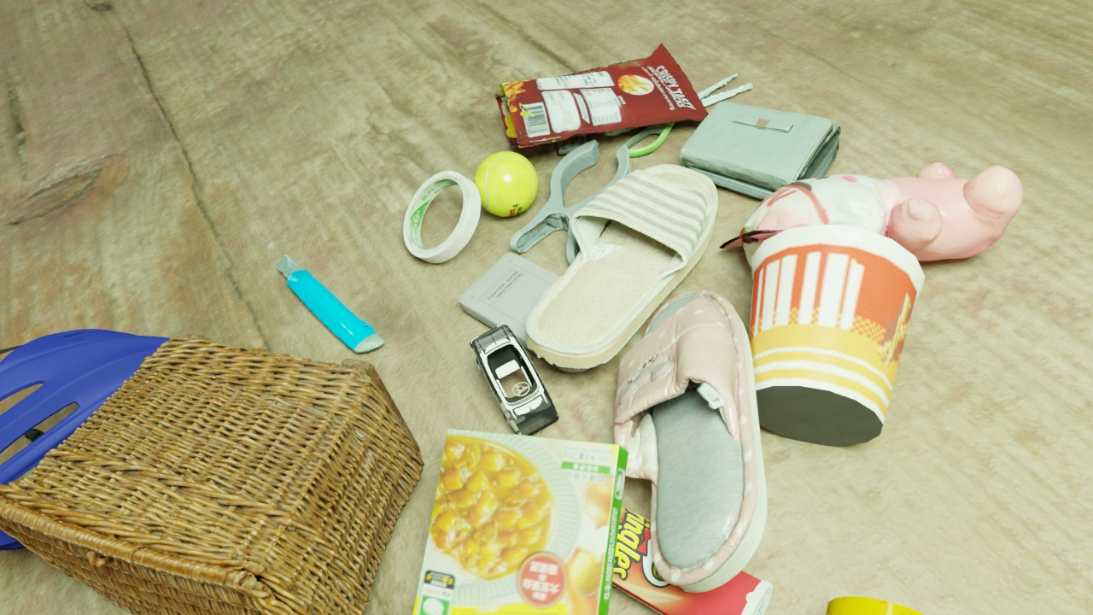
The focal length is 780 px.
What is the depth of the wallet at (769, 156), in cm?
76.7
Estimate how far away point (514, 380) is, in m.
0.62
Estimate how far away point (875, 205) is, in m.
0.61
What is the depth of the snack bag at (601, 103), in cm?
83.8
